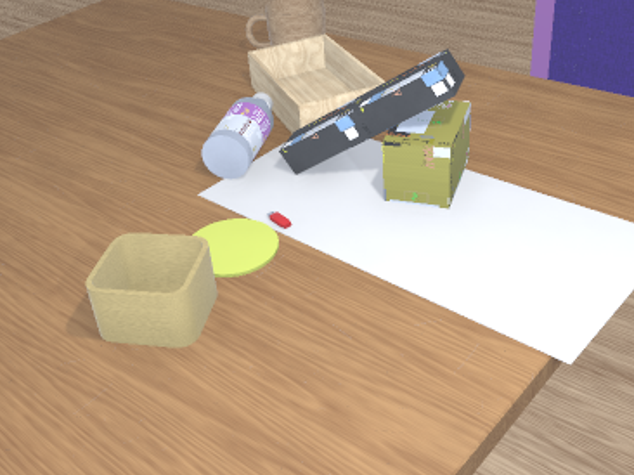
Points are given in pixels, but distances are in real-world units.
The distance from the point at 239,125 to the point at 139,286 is 10.0in.
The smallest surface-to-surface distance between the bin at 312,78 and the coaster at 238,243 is 6.9in.
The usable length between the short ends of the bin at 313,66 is 7.9in.
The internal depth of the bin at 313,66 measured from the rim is 2.0in.
